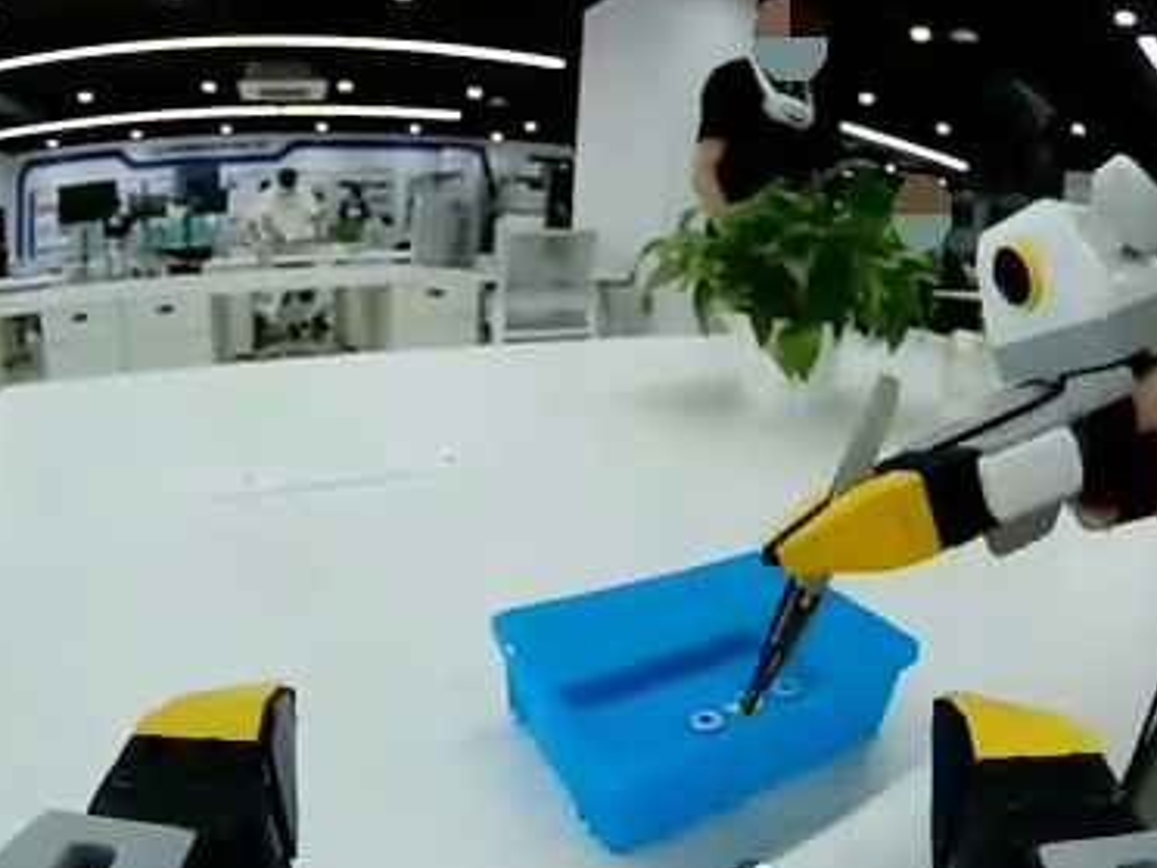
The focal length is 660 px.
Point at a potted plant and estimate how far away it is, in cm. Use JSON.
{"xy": [816, 269], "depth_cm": 73.4}
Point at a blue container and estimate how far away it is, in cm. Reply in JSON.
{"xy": [617, 673], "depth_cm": 31.5}
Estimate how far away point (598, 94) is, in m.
3.651
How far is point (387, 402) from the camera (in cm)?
80.7
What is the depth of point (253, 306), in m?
4.162
